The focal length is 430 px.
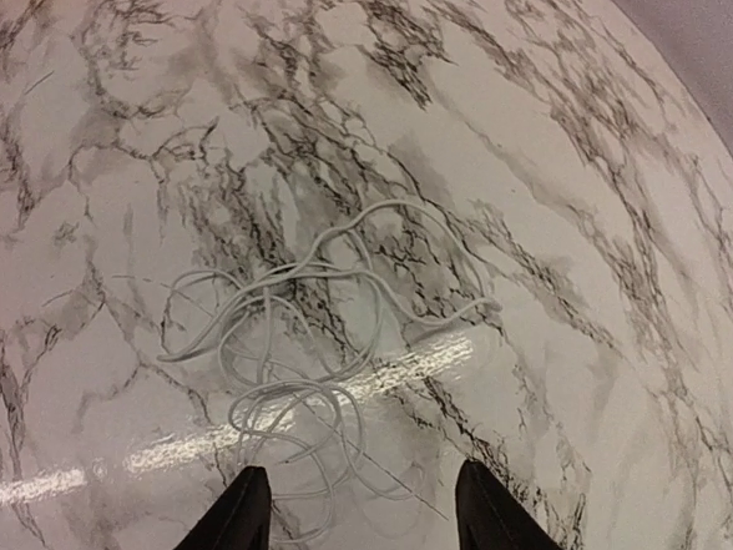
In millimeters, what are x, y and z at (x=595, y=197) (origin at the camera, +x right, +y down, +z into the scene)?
(156, -52, 261)

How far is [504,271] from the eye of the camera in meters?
0.233

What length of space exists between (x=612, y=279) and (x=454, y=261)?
0.357ft

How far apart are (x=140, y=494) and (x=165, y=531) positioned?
22 mm

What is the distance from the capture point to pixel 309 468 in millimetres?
187

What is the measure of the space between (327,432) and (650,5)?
1.762 feet

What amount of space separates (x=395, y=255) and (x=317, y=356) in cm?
6.7

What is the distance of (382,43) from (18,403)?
33.1 centimetres

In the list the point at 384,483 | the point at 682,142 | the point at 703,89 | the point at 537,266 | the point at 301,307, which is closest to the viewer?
the point at 384,483

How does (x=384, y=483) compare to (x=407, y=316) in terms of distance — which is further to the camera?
(x=407, y=316)

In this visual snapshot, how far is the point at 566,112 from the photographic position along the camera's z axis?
0.285 metres

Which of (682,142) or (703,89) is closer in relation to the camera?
(682,142)

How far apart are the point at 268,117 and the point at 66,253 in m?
0.146

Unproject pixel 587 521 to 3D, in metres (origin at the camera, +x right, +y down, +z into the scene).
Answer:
(0.123, 0.137, 0.190)

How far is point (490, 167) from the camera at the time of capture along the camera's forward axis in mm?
256

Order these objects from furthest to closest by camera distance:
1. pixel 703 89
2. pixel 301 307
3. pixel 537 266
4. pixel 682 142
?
pixel 703 89 > pixel 682 142 > pixel 537 266 > pixel 301 307

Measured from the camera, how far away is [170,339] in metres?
0.198

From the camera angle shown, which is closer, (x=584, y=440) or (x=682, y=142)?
(x=584, y=440)

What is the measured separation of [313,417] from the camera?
0.195 meters

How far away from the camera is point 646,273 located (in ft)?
0.812

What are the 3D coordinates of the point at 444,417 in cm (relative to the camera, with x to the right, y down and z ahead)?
(3.8, 7.0, 20.2)

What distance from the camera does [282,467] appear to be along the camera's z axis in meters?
0.185

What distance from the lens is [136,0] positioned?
27.9 centimetres
